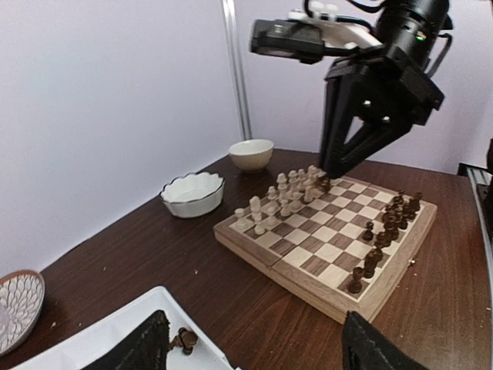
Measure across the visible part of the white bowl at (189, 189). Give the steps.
Physical size ≈ 12.4 cm
Opposite edges: (165, 204), (224, 185)
Apparent size = √((224 − 165)² + (204 − 185)²) = 62 px
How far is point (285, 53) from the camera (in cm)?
17.3
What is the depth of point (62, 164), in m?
0.440
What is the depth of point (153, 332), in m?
0.078
